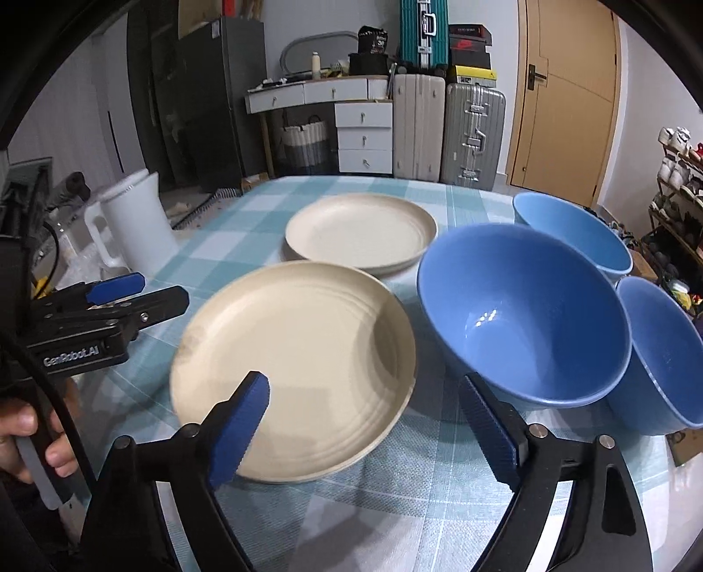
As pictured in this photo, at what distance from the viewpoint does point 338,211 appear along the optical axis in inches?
17.74

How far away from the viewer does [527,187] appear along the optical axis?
2079 millimetres

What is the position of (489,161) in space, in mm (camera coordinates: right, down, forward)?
(858, -980, 1542)

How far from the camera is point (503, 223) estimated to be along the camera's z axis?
0.237 m

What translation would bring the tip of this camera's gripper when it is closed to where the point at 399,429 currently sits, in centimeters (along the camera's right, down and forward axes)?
(2.6, 6.5, 7.0)

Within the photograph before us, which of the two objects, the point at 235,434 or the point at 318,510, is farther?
the point at 318,510

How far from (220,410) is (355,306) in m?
0.205

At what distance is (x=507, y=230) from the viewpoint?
0.237 meters

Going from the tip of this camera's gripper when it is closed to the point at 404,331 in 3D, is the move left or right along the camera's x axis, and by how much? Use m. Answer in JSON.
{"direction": "right", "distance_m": 0.032}

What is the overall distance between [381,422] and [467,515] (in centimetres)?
10.5

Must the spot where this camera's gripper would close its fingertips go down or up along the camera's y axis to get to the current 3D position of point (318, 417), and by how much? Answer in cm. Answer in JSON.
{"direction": "down", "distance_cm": 5.4}

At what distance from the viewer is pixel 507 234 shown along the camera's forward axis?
0.237m

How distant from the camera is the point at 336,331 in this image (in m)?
0.256

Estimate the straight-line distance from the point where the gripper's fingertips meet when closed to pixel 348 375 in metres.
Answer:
0.101

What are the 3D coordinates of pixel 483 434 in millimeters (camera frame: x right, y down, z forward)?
(42, 47, 81)

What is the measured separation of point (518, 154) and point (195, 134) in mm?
2939

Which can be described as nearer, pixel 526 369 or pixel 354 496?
pixel 354 496

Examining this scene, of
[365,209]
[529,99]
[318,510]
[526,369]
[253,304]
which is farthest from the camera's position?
[529,99]

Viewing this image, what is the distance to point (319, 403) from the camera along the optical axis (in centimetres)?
20.8

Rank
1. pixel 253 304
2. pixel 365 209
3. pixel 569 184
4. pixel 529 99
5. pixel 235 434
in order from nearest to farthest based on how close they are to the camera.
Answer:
1. pixel 235 434
2. pixel 253 304
3. pixel 365 209
4. pixel 529 99
5. pixel 569 184

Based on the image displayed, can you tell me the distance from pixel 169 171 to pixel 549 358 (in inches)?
133.95

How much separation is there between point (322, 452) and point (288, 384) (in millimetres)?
69

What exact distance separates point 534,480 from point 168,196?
11.052ft

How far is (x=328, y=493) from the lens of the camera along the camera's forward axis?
0.160 metres

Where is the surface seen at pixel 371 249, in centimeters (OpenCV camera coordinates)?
(0.9, -7.4, 37.1)

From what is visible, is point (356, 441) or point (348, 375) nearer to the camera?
point (356, 441)

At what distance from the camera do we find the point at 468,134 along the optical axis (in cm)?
144.5
